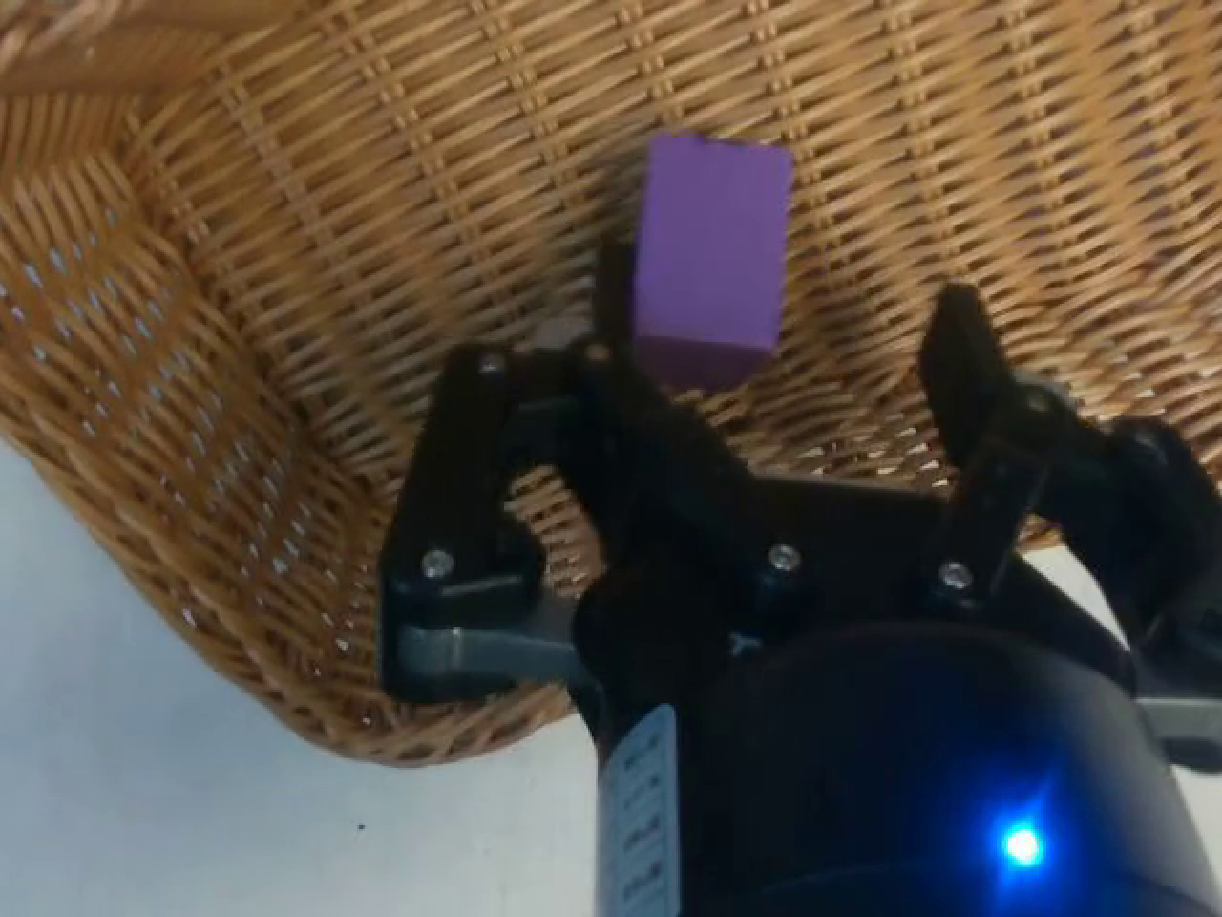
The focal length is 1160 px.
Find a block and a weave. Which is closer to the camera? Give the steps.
Block: pixel (711, 255), depth ~ 22.7 cm
Weave: pixel (287, 285), depth ~ 27.0 cm
Compare the depths: 22.7 < 27.0
Closer: block
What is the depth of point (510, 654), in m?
0.151
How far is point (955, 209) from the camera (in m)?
0.271
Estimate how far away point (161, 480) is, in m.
0.252
